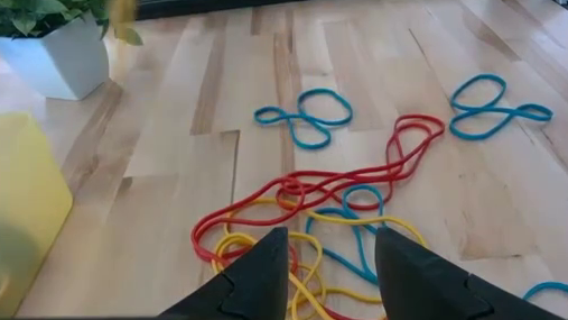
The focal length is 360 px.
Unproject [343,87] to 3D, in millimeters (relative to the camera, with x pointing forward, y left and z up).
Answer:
(333, -54, 66)

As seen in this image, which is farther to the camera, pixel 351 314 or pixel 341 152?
pixel 341 152

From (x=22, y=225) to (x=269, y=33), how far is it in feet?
1.06

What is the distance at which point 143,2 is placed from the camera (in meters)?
0.51

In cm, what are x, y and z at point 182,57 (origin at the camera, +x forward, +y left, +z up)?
(41.8, 11.4, 11.4)

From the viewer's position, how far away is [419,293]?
2.90 inches

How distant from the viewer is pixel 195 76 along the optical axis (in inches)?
14.98

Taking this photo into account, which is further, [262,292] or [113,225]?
[113,225]

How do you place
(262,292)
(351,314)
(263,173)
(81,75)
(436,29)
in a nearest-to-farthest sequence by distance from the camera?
(262,292) → (351,314) → (263,173) → (81,75) → (436,29)

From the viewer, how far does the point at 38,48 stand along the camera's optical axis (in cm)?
32.5

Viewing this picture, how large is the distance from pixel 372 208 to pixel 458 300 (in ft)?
0.54

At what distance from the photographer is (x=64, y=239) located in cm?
23.9

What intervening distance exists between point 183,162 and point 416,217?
174mm

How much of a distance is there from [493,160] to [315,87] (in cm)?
16.4

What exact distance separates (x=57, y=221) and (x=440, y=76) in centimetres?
32.5

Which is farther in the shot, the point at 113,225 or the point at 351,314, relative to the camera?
the point at 113,225

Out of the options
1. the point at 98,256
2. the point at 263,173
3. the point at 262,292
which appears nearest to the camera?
the point at 262,292

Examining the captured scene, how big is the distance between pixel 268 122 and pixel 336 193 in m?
0.10

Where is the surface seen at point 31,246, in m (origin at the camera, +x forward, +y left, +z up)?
(0.218, 0.150, -0.052)

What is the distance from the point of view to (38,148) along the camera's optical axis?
0.23m

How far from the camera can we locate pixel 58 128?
340 mm

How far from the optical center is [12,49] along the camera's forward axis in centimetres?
33.4

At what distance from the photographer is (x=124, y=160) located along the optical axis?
29.4 centimetres
